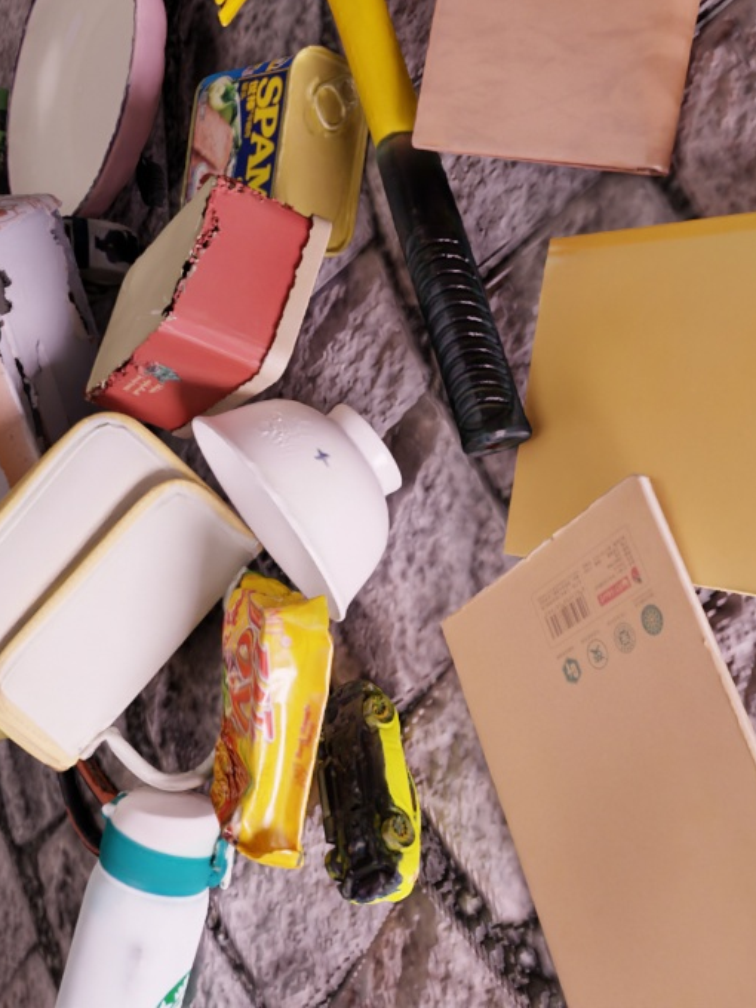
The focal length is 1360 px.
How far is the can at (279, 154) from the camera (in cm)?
71.4
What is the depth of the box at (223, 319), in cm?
67.5
